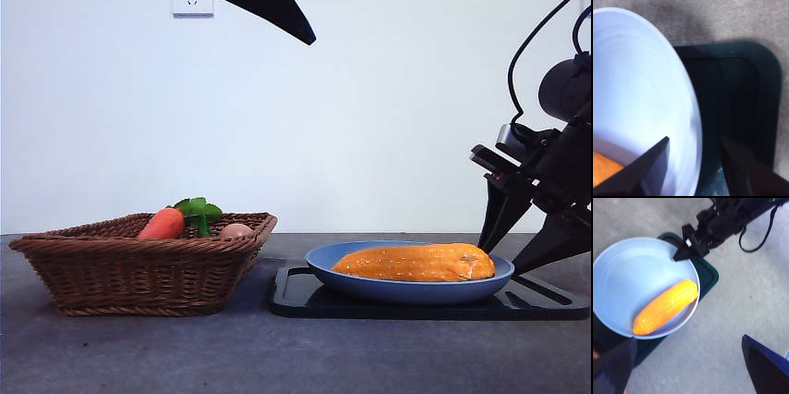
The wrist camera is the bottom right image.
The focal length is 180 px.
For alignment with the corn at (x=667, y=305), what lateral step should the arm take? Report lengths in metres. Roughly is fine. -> Left: 0.04 metres.
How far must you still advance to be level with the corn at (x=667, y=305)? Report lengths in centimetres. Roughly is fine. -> Roughly 19 centimetres.
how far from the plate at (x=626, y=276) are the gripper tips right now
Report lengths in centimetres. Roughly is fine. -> Roughly 29 centimetres.
